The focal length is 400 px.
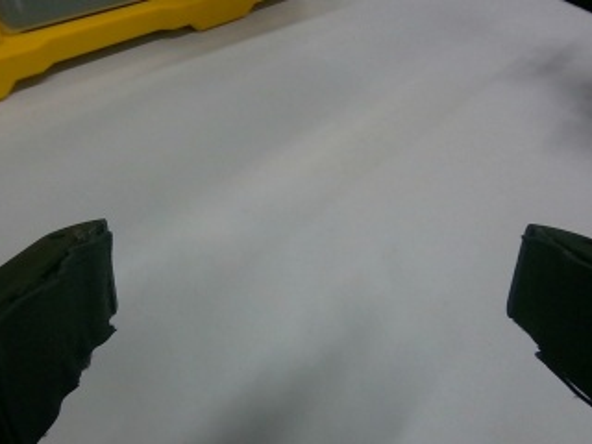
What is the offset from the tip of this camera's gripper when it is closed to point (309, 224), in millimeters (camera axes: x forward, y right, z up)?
(94, 4, 6)

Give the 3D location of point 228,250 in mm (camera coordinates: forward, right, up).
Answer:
(188, -32, -13)

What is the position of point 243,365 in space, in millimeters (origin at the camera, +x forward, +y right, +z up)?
(158, -21, -57)

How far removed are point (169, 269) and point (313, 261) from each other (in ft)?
0.221

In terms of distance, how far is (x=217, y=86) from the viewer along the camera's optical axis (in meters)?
0.261

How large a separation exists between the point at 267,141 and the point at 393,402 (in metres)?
0.153

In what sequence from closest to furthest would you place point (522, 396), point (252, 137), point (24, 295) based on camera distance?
point (24, 295) → point (522, 396) → point (252, 137)

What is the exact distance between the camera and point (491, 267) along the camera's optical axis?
0.218m

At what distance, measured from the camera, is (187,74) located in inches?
10.29

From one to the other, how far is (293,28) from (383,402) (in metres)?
0.286

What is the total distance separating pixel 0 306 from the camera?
55 millimetres

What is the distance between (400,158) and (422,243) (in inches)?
2.52

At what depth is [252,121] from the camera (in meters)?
0.247

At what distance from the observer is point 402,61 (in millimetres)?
331

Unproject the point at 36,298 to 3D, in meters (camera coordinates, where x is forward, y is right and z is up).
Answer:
(0.061, -0.041, -0.012)

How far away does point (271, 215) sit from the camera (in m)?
0.206

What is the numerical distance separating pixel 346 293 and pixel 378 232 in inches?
1.72

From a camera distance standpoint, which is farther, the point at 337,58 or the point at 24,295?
the point at 337,58

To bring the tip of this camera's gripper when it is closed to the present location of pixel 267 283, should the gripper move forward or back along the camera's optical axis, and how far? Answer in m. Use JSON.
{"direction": "forward", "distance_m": 0.068}

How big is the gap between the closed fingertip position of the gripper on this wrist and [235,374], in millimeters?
72

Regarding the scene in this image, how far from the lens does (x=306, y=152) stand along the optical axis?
0.240 meters

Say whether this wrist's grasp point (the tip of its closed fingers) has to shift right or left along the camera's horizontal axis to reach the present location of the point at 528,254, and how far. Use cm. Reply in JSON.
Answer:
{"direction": "right", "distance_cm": 4.4}

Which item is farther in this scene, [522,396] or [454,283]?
[454,283]

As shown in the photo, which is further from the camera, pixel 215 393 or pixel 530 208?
pixel 530 208

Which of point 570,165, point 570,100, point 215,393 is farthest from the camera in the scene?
point 570,100

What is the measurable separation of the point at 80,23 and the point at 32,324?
232 mm

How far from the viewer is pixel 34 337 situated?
2.38 inches
